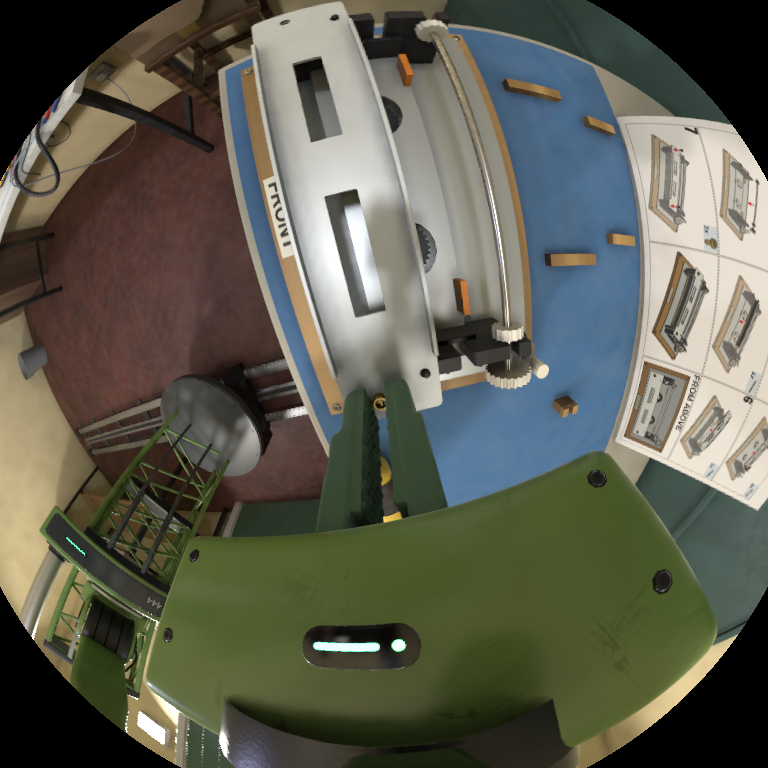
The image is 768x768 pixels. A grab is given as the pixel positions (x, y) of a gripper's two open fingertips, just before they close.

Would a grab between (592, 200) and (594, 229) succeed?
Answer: No

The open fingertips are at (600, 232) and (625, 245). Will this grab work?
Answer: No

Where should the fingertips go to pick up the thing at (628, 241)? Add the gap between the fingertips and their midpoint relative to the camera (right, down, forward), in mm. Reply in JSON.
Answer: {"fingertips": [[617, 223], [619, 255]], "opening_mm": 32, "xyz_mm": [226, -139, 151]}

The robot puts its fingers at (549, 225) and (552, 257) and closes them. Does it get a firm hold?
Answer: No

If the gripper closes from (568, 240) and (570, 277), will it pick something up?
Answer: Yes

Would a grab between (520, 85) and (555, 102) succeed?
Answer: No

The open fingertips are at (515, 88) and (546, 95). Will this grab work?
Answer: No

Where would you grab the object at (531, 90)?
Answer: [[526, 78], [536, 105]]

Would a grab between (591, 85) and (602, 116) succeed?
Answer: No

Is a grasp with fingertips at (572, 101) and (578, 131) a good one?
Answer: No

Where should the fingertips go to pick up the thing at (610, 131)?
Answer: [[592, 113], [601, 141]]

